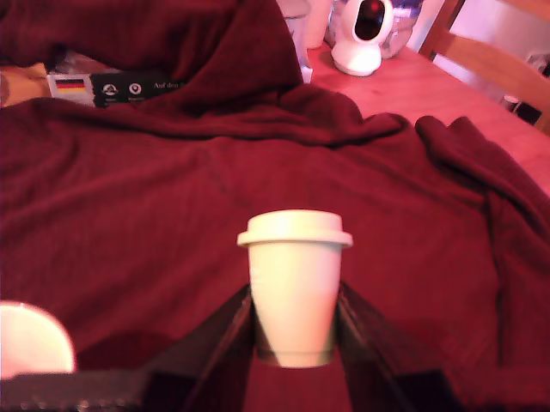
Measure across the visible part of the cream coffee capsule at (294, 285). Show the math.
Physical span ≈ 4.3 cm
Endpoints: (294, 209), (294, 367)
Span in the image = 367 − 209 = 158 px
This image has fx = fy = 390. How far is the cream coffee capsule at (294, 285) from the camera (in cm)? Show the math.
Distance = focal length × physical span / span in the image = 390 × 4.3 / 158 = 10.6 cm
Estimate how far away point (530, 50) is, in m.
0.741
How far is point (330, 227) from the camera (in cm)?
10.9
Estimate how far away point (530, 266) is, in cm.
34.7
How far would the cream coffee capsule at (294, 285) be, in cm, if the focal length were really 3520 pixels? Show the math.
Distance = focal length × physical span / span in the image = 3520 × 4.3 / 158 = 95.8 cm
